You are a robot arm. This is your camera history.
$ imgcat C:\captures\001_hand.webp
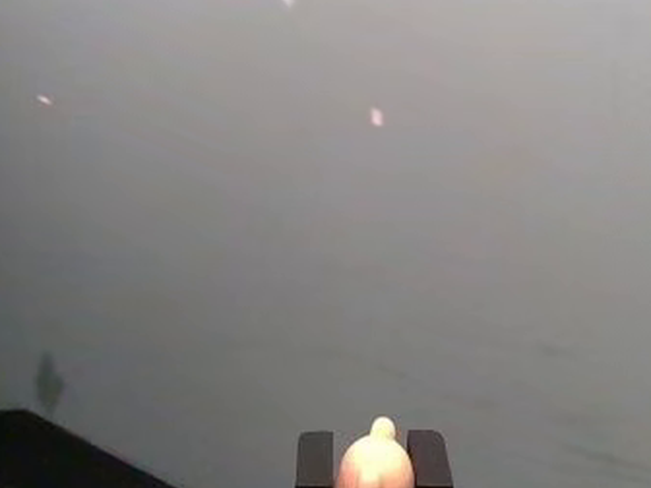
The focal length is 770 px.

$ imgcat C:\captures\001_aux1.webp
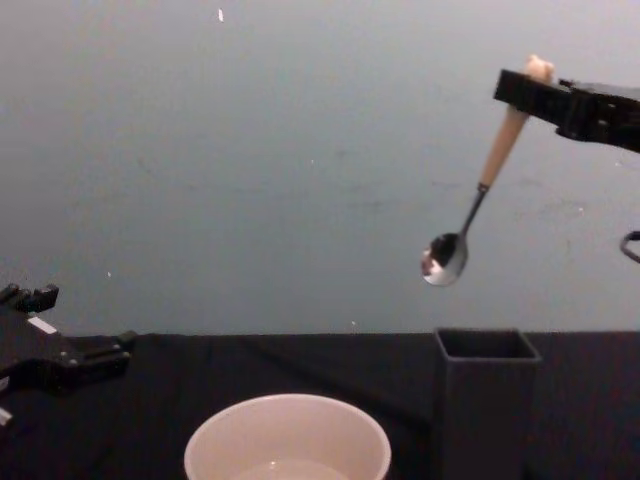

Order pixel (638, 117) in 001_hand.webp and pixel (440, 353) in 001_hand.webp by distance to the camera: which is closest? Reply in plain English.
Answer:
Pixel (638, 117) in 001_hand.webp, by the look of it.
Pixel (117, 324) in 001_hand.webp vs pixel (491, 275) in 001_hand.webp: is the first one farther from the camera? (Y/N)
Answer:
Y
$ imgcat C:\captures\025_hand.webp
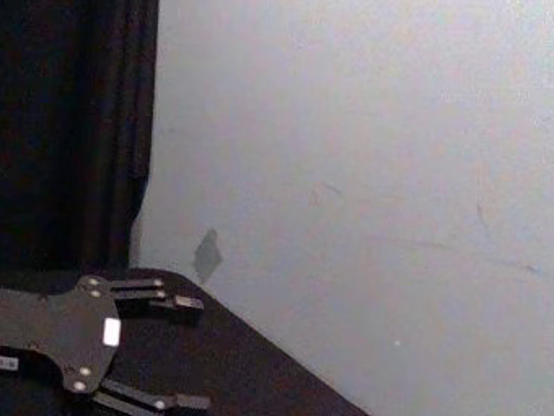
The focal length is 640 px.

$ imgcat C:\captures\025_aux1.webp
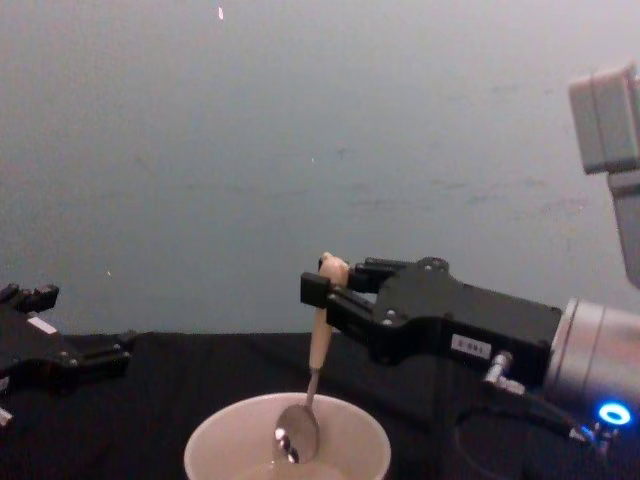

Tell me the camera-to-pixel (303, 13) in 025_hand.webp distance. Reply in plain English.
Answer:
67.4 centimeters or so.
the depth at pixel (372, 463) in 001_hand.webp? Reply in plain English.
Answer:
It's about 14.4 centimeters away.
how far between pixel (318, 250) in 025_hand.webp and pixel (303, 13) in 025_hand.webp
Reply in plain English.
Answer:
Best guess: 24.1 centimeters.
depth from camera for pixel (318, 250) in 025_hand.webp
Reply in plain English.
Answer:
Somewhere near 64.9 centimeters.
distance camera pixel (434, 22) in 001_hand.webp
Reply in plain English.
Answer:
47.4 centimeters, roughly.
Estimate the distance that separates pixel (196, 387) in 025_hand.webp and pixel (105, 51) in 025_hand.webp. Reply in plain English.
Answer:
Just about 55.3 centimeters.
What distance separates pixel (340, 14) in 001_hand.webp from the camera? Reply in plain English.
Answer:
Maybe 52.1 centimeters.
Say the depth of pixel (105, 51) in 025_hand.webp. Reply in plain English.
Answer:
Around 92.5 centimeters.
